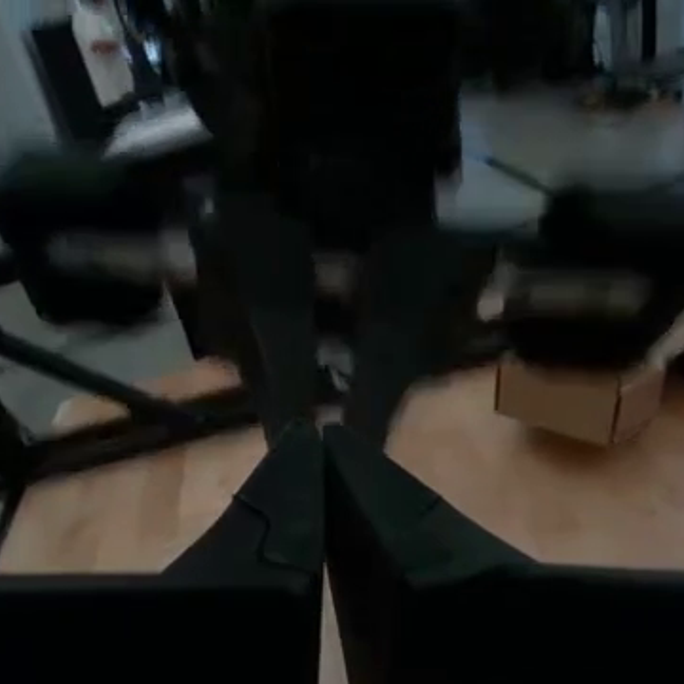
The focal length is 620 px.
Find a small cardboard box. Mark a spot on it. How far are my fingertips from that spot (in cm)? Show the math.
Where the fingertips would meet: at (315, 450), depth ≈ 10.9 cm
Small cardboard box: at (593, 407), depth ≈ 49.6 cm
Forward = object depth - fingertip depth = 49.6 - 10.9 = 38.7 cm
Right of the fingertips ≈ 26.3 cm
Down from the fingertips ≈ 3.2 cm
Distance = √(forward² + right² + down²) = √(38.7² + 26.3² + 3.2²) = 46.9 cm
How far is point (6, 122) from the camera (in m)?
4.88
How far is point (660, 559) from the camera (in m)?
0.44
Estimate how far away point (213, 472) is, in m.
0.67
